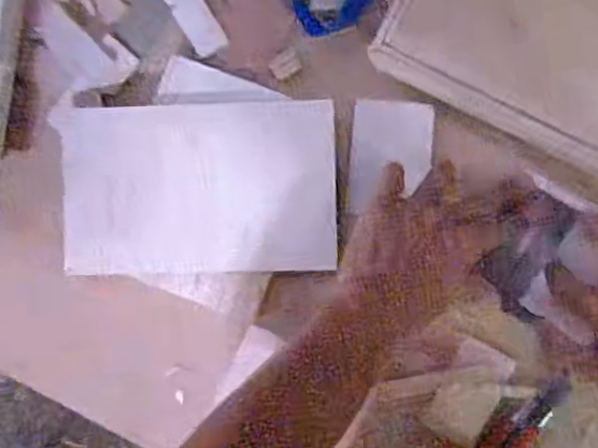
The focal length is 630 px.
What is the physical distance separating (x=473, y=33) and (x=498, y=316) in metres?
0.22

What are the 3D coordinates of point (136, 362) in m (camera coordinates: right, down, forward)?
(-0.138, 0.120, 0.565)

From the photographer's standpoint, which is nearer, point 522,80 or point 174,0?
point 522,80

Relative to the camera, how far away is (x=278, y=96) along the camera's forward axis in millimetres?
524

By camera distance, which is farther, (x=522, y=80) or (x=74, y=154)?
(x=74, y=154)

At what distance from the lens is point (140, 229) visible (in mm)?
532

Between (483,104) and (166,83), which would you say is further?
(166,83)

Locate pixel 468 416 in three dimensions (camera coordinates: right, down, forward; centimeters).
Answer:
(13.9, 15.7, 49.6)

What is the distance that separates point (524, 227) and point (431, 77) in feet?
0.45

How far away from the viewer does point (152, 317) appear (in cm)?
56.1

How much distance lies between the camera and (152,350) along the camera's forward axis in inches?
22.08

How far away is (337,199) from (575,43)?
215mm

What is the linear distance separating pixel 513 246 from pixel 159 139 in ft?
0.98

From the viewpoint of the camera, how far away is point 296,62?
526 mm

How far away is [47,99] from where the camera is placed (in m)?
0.55

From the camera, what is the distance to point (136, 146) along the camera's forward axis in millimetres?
536

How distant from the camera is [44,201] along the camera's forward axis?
0.56m

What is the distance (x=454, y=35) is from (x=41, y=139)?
0.34 m

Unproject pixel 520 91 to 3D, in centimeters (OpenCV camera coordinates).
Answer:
(16.6, -9.9, 45.7)

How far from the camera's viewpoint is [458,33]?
46.5cm

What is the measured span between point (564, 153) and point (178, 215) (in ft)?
1.01
